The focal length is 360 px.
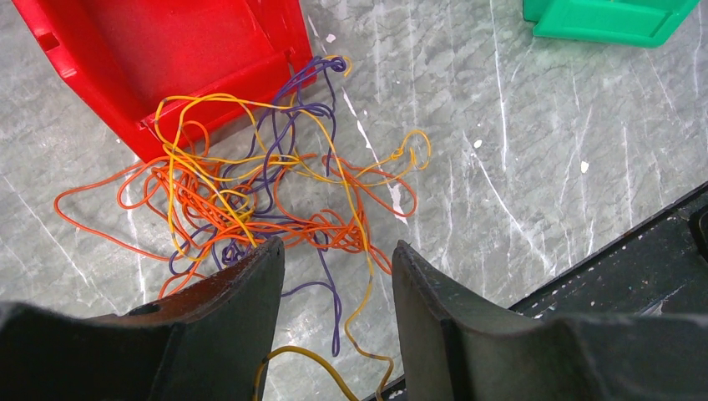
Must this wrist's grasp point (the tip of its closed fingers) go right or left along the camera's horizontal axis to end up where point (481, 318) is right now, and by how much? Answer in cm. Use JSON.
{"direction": "right", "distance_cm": 3.1}

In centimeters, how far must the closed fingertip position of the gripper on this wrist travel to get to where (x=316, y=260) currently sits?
11.9

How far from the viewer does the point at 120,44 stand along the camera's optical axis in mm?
236

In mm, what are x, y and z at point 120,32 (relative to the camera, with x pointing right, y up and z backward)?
(-154, 113, -236)

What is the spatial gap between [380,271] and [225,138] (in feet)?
0.487

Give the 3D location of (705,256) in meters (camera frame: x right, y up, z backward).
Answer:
(0.335, -0.051, -0.339)

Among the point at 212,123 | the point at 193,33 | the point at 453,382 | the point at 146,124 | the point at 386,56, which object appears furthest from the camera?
the point at 386,56

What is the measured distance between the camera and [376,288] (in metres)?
0.273

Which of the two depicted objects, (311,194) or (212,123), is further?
(311,194)

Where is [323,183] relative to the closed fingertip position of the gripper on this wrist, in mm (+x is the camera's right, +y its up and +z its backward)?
(-16, 32, -117)

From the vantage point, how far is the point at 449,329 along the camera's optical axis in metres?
0.065

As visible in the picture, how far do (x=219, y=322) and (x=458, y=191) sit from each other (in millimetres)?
243

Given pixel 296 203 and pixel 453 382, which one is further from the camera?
pixel 296 203

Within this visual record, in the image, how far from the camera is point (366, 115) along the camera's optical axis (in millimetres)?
274

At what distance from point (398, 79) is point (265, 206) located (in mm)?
141

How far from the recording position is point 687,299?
1.087 feet

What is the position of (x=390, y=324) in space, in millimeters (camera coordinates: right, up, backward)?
(29, -93, -275)

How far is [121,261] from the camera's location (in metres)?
0.236

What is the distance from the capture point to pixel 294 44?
0.213m

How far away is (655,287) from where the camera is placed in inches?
12.94

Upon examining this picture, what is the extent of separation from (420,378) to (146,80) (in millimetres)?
249

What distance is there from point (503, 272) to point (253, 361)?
0.247m

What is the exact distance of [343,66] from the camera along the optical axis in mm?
258

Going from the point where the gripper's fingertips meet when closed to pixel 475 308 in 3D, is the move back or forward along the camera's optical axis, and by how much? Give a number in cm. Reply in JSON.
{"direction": "back", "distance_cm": 7.0}

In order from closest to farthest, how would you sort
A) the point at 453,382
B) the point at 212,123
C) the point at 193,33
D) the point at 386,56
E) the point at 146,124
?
1. the point at 453,382
2. the point at 146,124
3. the point at 212,123
4. the point at 193,33
5. the point at 386,56

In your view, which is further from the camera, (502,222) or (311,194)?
(502,222)

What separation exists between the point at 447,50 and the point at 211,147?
0.648 feet
